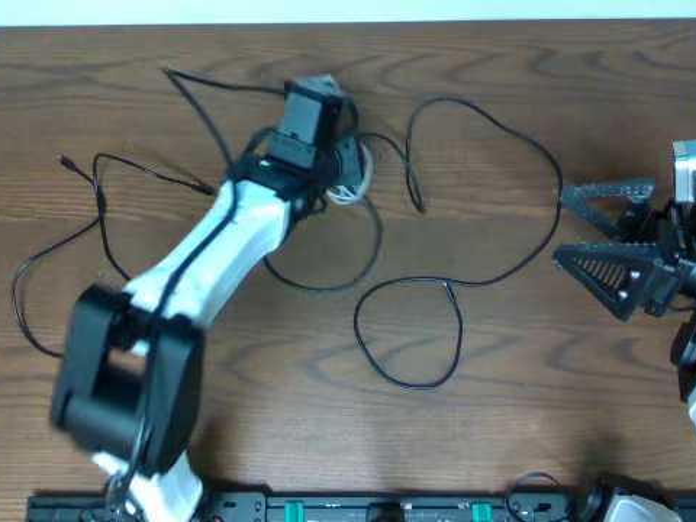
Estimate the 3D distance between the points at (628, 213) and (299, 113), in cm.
32.6
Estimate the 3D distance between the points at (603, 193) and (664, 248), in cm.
10.8
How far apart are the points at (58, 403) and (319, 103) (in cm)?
35.2
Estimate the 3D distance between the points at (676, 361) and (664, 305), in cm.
7.1
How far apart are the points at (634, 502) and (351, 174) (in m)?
0.456
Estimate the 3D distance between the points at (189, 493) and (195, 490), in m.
0.012
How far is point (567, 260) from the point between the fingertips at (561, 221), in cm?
5.4
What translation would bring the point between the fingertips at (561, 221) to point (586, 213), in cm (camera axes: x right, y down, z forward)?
3.8, -0.9, 4.0
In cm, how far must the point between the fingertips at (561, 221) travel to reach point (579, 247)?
5.6
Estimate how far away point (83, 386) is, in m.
0.471
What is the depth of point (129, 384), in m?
0.488
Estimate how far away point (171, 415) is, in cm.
46.0
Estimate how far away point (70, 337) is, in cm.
46.5
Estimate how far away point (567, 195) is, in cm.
62.8
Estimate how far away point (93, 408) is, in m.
0.476
